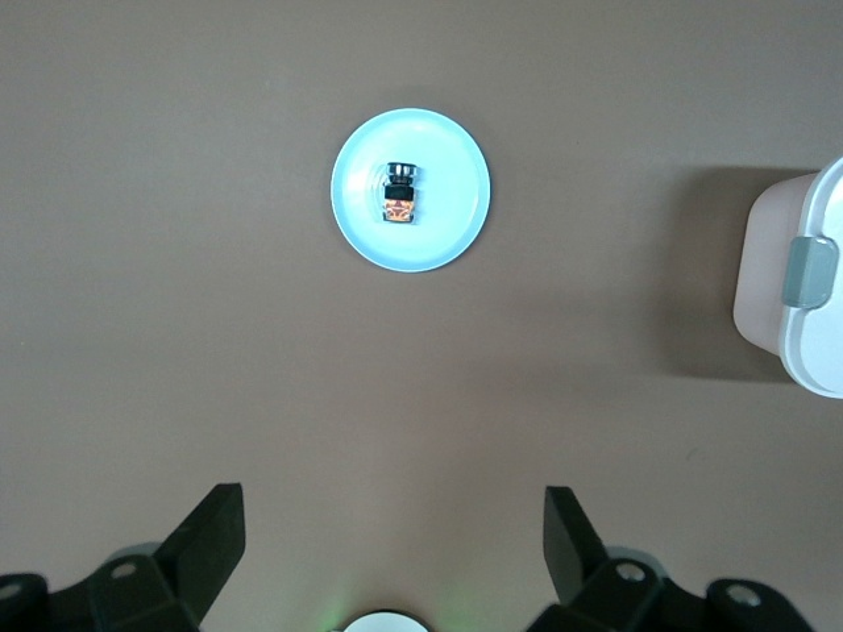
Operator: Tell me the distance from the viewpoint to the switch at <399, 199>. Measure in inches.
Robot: 22.8 in.
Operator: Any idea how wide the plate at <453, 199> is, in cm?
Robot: 18.7 cm.
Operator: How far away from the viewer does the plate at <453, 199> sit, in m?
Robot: 0.606 m.
